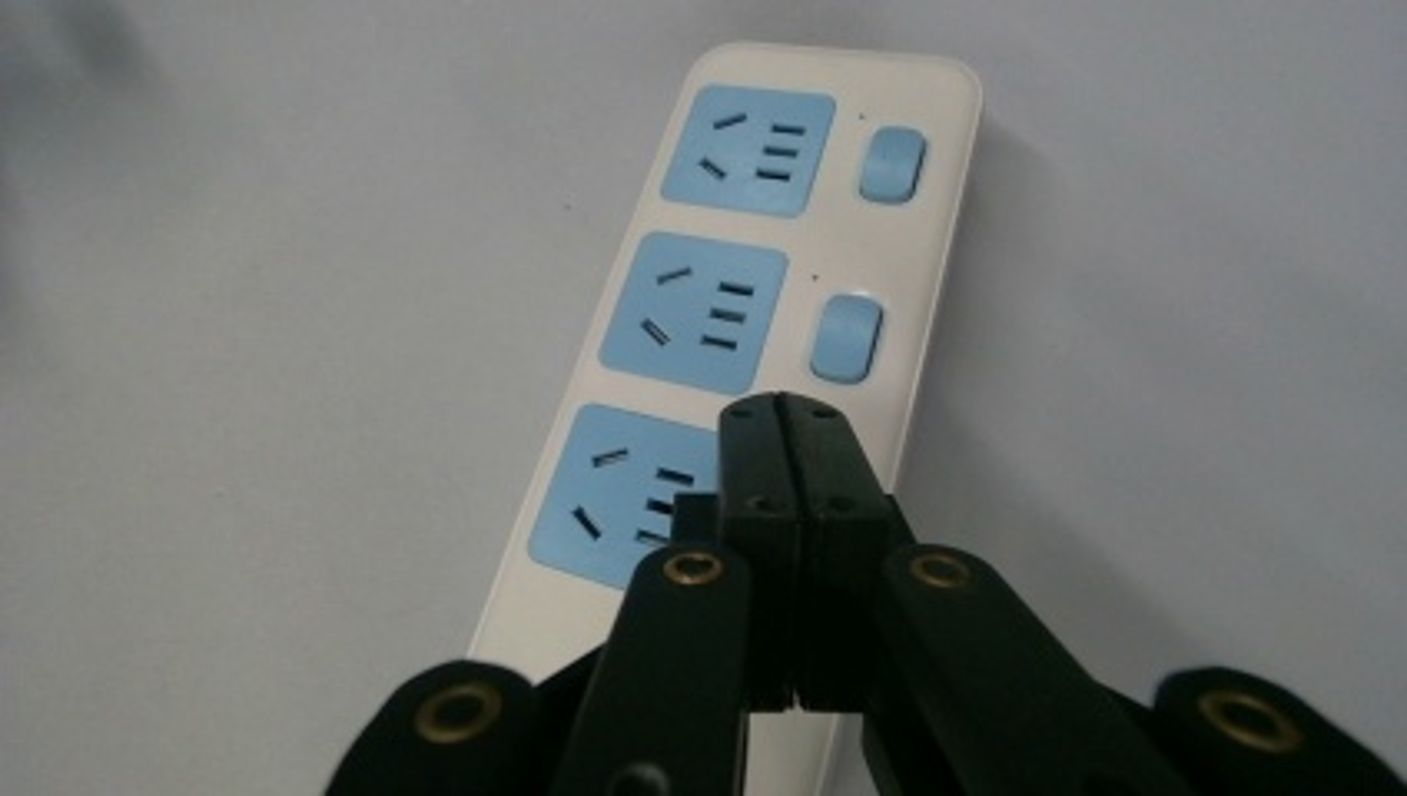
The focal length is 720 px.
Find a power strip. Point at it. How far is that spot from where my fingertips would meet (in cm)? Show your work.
Where the fingertips would meet: at (759, 439), depth ≈ 11.2 cm
Power strip: at (754, 313), depth ≈ 14.9 cm
Forward = object depth - fingertip depth = 14.9 - 11.2 = 3.7 cm
Right of the fingertips ≈ 0.2 cm
Down from the fingertips ≈ -2.4 cm
Straight-line distance = sqrt(forward^2 + right^2 + down^2) = sqrt(3.7^2 + 0.2^2 + (-2.4)^2) = 4.4 cm
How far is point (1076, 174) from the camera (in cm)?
17.6
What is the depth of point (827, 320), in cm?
14.4
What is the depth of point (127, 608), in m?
0.192
